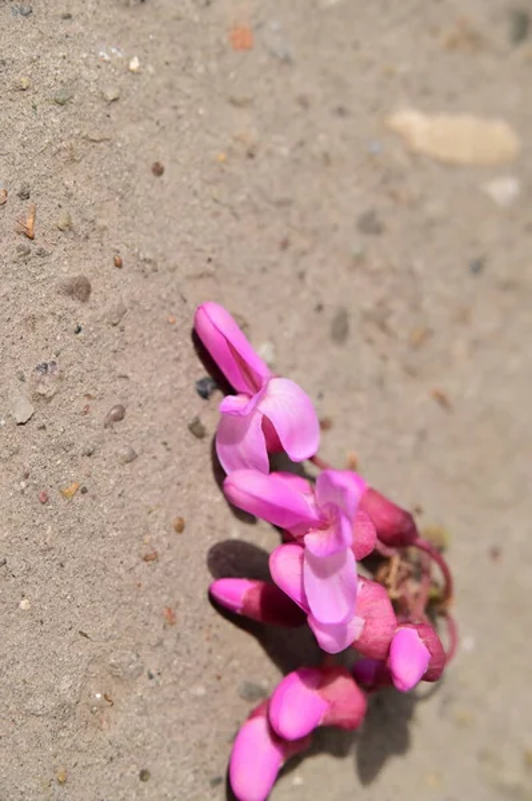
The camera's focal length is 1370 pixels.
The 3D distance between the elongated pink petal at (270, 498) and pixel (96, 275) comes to 2.3cm.
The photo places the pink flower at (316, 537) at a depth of 10.2cm.
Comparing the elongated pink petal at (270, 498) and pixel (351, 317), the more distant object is pixel (351, 317).
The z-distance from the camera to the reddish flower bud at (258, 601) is 11.0cm.
